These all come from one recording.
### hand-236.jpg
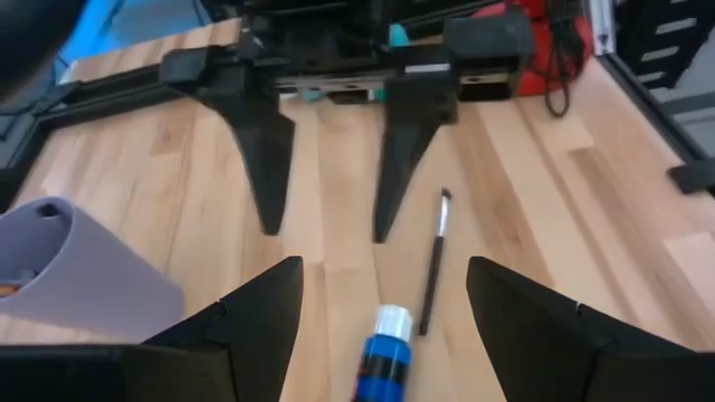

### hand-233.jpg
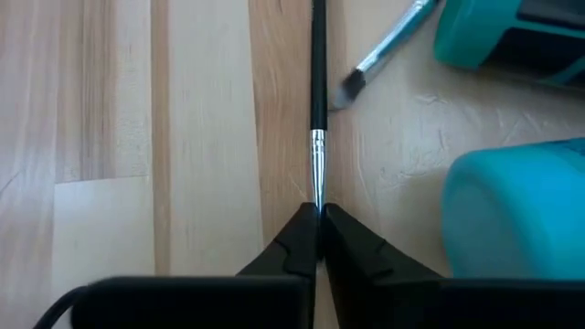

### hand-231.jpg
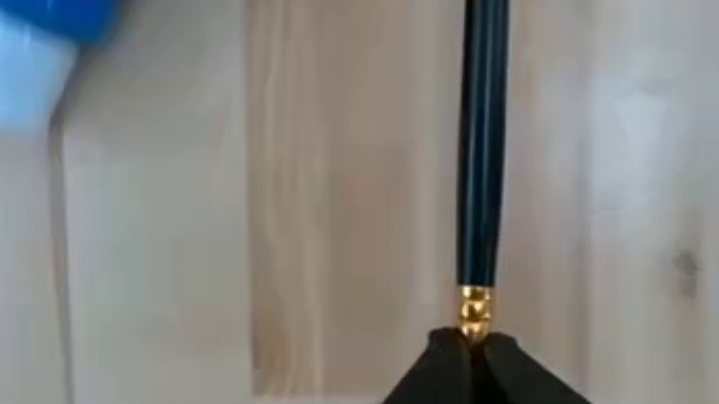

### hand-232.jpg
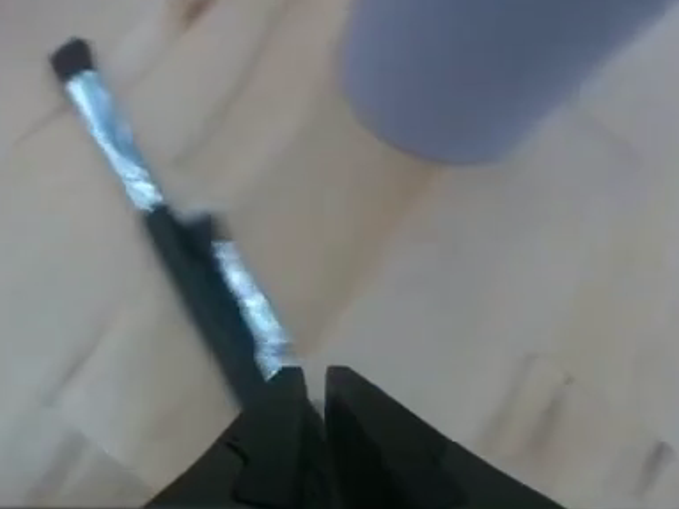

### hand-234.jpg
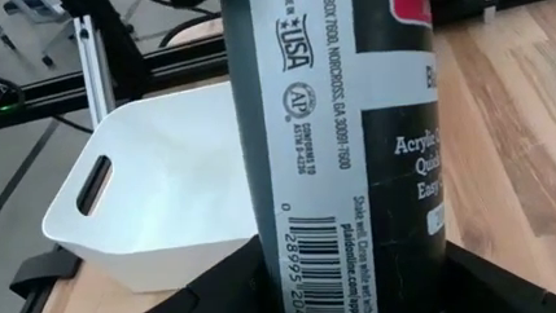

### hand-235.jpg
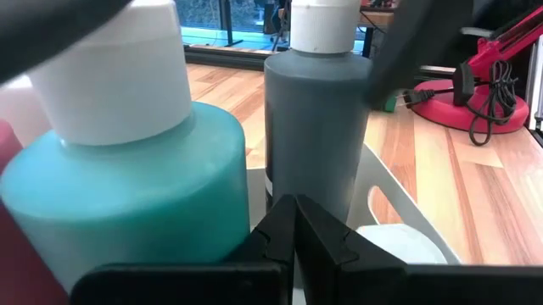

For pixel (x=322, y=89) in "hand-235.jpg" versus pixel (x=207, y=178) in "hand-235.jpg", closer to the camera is pixel (x=207, y=178) in "hand-235.jpg".
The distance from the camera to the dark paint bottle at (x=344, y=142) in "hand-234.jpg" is 0.07 meters.
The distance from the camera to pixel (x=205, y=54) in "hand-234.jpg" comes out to 0.54 meters.
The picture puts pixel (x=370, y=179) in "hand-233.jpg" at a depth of 0.10 meters.
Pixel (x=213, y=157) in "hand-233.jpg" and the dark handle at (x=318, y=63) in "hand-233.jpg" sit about 0.05 meters from each other.
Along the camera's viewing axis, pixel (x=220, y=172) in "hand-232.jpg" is 0.14 meters out.
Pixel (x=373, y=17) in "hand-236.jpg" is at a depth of 0.16 meters.
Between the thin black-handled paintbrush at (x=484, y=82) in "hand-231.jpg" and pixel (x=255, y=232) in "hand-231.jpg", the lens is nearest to the thin black-handled paintbrush at (x=484, y=82) in "hand-231.jpg".
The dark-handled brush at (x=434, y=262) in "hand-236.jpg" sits 0.30 meters from the camera.
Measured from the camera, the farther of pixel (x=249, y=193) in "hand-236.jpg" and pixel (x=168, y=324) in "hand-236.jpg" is pixel (x=249, y=193) in "hand-236.jpg".
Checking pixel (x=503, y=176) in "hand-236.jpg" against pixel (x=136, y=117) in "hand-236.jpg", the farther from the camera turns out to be pixel (x=136, y=117) in "hand-236.jpg".
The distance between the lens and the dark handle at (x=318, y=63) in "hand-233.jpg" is 0.10 meters.
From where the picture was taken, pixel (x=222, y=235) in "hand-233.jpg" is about 0.10 meters away.
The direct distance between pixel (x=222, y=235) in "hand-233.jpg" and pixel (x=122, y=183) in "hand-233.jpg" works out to 0.04 meters.
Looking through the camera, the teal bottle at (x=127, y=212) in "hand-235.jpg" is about 0.05 meters away.
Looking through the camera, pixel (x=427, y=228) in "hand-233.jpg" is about 0.09 meters away.
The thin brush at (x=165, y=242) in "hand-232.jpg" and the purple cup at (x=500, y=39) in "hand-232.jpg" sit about 0.08 meters from each other.
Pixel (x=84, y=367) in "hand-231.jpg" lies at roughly 0.16 meters from the camera.
